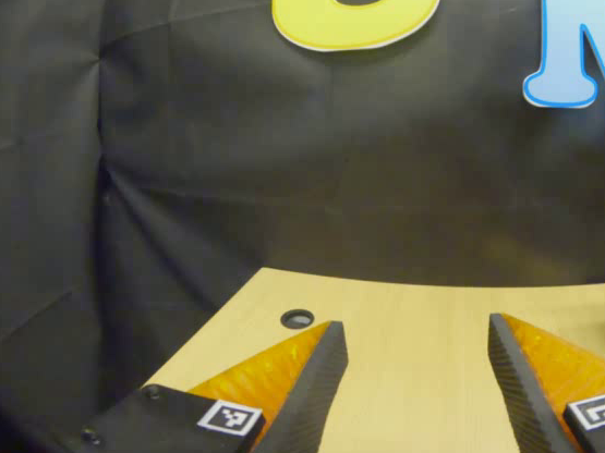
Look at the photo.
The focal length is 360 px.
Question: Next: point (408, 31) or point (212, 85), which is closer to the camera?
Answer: point (408, 31)

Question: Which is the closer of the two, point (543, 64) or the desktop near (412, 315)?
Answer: point (543, 64)

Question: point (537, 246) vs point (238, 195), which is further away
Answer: point (238, 195)

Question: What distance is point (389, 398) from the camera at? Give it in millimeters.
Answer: around 401 millimetres

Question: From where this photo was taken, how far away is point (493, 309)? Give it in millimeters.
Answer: around 516 millimetres

